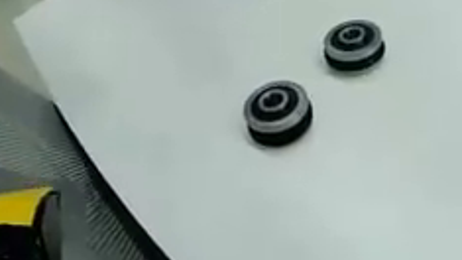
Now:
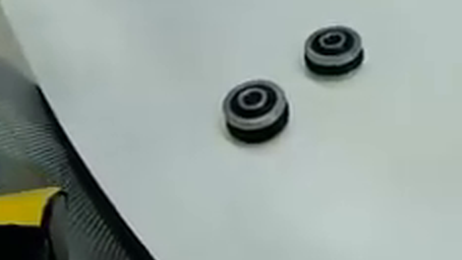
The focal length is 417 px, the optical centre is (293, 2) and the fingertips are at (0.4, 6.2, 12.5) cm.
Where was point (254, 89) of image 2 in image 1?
[274, 91]
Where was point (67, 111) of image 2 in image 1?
[86, 127]
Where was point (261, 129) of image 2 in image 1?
[284, 131]
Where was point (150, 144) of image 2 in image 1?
[171, 155]
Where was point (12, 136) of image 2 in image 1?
[36, 160]
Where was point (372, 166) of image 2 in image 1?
[400, 161]
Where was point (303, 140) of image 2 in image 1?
[326, 140]
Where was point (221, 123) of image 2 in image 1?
[242, 127]
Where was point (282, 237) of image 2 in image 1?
[311, 241]
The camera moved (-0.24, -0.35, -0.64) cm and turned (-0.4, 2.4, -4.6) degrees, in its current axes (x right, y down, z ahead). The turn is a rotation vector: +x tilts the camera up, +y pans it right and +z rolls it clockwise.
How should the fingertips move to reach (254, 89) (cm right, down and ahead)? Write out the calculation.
In image 1: (274, 91)
Lens distortion: small
With the camera's turn undone = (274, 91) rotated by (0.4, -2.4, 4.6) degrees = (250, 86)
Disparity in x = 250 - 254 = -4 px, too small to triangulate
Estimated depth: about 27.3 cm
Right of the camera = (x - centre x) * depth / focal length = (254 - 293) * 27.3 / 417 = -2.6 cm
Down from the camera = (y - centre y) * depth / focal length = (89 - 2) * 27.3 / 417 = 5.7 cm
Offset = (right, down, depth) - fingertips = (-2.6, 5.7, 27.3) - (0.4, 6.2, 12.5) = (-3.0, -0.5, 14.8) cm
Between the fingers? no
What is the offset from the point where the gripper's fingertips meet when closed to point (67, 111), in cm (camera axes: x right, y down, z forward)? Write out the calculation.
In image 1: (86, 127)
Lens distortion: too large to triangulate
Estimated depth: about 30.6 cm
Right of the camera: about -19.1 cm
Down from the camera: about 9.2 cm
Offset = (right, down, depth) - fingertips = (-19.1, 9.2, 30.6) - (0.4, 6.2, 12.5) = (-19.5, 3.0, 18.1) cm
Between the fingers? no
